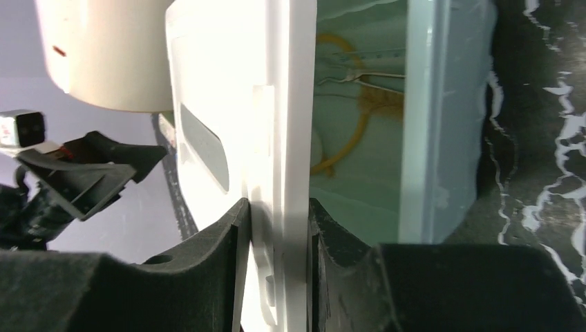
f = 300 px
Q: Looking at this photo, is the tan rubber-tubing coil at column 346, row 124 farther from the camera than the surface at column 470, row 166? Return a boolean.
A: True
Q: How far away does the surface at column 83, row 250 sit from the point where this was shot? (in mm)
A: Maybe 876 mm.
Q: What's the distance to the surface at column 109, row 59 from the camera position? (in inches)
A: 14.3 in.
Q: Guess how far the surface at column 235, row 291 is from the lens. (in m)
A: 0.107 m or so.
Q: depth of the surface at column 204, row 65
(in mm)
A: 223 mm from the camera.
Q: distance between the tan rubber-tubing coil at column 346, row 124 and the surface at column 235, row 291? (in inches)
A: I'd say 10.5 in.
